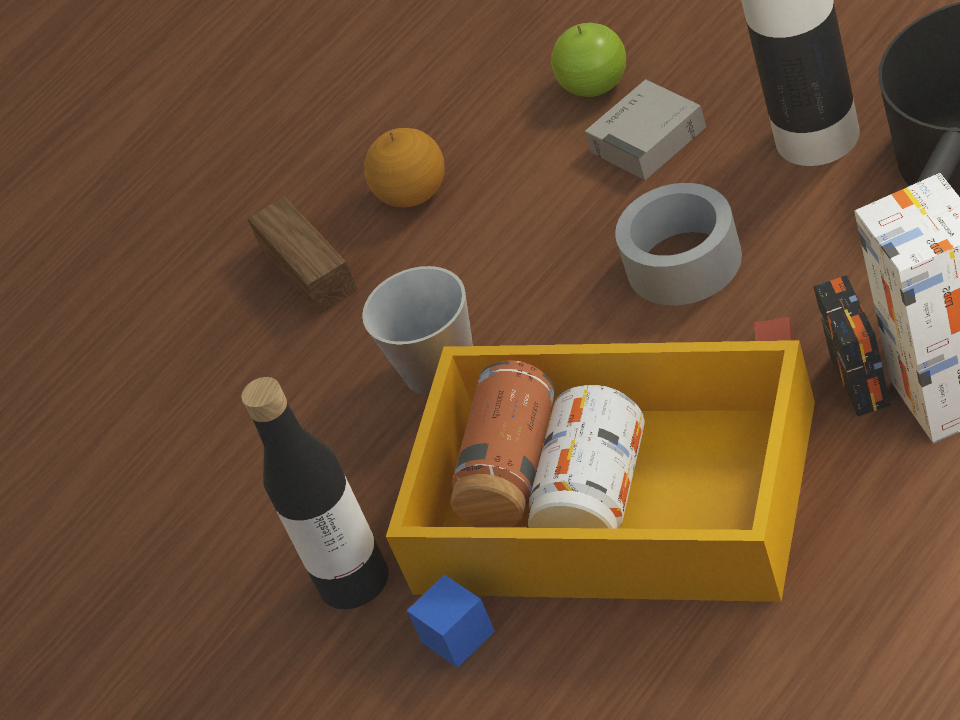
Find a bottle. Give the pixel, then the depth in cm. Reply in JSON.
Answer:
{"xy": [315, 503], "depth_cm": 182.1}

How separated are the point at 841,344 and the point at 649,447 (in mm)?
189

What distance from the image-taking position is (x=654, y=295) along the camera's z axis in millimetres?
2047

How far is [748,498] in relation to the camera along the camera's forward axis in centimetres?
187.6

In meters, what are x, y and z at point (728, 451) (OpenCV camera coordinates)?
(0.200, 0.074, 1.915)

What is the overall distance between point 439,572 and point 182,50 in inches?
33.05

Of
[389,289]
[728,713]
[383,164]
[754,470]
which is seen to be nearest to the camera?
[728,713]

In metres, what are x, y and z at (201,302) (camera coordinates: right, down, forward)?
(-0.259, -0.054, 2.213)

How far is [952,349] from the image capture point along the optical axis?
1804 millimetres

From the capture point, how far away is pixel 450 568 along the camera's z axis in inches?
73.46

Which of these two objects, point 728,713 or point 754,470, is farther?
point 754,470

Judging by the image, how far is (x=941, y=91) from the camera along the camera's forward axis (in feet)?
6.98

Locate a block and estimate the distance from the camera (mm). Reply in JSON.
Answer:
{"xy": [302, 254], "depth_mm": 2160}

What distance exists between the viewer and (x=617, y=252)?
2.11m

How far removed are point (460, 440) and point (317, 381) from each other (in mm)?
179

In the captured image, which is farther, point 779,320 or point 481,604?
point 779,320

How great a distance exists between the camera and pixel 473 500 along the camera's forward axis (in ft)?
6.10

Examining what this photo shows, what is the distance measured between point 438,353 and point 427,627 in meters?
0.27

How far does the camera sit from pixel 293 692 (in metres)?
1.87
